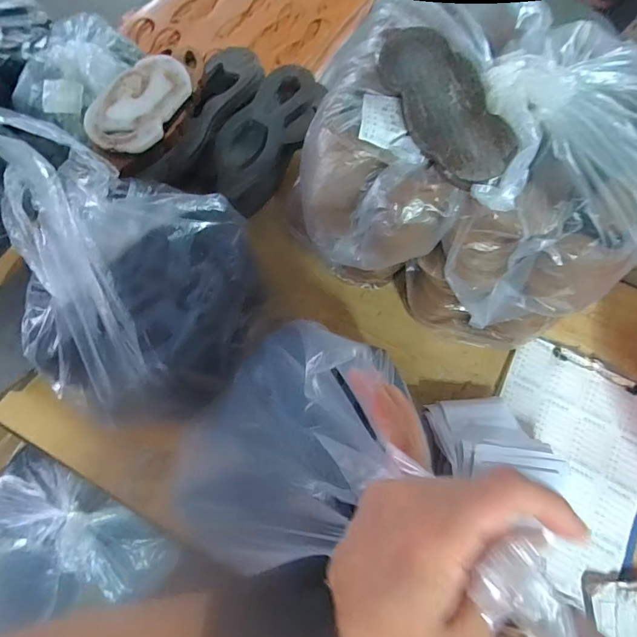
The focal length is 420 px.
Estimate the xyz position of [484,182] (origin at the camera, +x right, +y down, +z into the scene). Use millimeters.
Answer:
(155, -127, 394)

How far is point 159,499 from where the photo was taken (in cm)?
52.4

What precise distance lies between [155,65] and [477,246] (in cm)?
49.3

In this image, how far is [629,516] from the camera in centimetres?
53.4

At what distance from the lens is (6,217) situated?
0.46 meters

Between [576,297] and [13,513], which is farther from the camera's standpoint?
[13,513]

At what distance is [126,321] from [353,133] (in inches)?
12.00

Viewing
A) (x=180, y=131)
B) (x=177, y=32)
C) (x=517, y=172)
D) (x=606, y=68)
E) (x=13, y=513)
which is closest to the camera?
(x=517, y=172)

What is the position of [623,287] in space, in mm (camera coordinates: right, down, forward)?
(451, -46, 623)

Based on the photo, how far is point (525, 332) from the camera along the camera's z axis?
0.52 metres

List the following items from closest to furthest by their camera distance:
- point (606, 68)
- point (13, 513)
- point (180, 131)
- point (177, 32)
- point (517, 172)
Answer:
point (517, 172), point (606, 68), point (180, 131), point (13, 513), point (177, 32)

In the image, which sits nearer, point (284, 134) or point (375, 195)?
point (375, 195)

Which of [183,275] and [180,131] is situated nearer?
[183,275]

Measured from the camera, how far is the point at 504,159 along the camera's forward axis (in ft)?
1.27

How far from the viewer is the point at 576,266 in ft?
1.32

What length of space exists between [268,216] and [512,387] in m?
0.44

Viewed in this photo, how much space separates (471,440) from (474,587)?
34.7 cm

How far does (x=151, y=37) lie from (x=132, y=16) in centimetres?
11.0

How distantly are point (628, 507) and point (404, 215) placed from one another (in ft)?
1.56

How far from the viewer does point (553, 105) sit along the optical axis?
15.67 inches

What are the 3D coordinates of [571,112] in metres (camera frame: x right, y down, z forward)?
(0.239, -0.195, 0.399)

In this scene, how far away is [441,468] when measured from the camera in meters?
0.47

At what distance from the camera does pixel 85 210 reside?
422 mm
